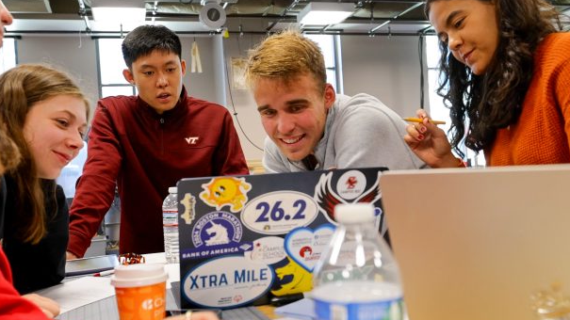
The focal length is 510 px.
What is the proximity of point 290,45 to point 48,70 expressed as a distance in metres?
0.69

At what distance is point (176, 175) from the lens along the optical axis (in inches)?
89.5

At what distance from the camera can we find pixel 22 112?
139 centimetres

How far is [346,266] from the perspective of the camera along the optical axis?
0.70 meters

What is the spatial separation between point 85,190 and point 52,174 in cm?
54

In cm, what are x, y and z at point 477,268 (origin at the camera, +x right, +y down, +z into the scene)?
(21, 12, 55)

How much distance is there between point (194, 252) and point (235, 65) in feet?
19.6

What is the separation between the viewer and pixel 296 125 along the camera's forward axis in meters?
1.50

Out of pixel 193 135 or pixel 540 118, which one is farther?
pixel 193 135

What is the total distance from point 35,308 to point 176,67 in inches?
62.4

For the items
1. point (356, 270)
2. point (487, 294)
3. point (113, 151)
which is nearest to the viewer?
point (487, 294)

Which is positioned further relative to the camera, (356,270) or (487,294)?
(356,270)

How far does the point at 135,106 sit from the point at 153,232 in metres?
0.58

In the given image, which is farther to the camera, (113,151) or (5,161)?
(113,151)

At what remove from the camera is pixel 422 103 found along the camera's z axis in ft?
26.4

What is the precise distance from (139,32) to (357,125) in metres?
1.19

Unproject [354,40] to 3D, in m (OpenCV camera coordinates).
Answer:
(1.05, -1.80, 7.80)

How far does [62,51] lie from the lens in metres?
7.02

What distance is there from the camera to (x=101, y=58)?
7.26 meters

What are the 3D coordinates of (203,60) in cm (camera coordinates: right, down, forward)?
(-117, -144, 751)

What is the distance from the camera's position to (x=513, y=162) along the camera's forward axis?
1.41 m

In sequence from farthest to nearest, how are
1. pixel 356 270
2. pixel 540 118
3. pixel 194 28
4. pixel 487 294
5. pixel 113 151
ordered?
pixel 194 28 > pixel 113 151 > pixel 540 118 > pixel 356 270 > pixel 487 294

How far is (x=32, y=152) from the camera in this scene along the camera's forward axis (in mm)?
1342
